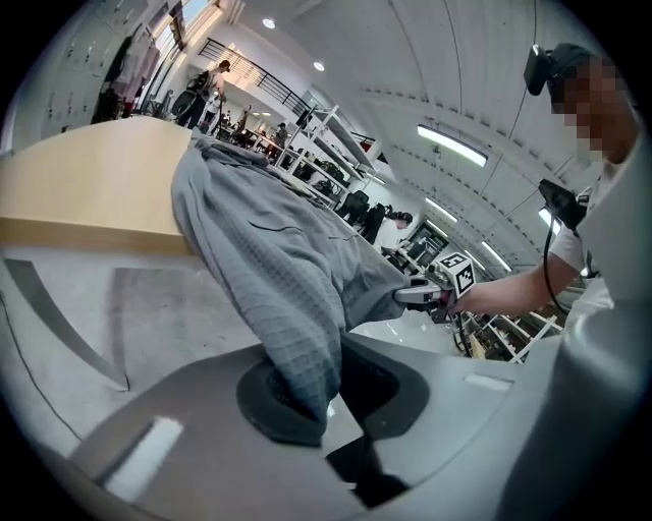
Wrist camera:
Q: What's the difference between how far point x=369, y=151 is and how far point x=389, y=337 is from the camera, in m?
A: 1.77
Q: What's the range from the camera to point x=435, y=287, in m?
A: 0.28
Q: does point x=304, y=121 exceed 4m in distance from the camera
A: nope
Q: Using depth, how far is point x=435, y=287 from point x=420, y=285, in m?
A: 0.05
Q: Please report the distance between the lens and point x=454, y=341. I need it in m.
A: 3.15
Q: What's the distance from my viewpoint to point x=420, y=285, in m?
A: 0.33
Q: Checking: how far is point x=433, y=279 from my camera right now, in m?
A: 0.30
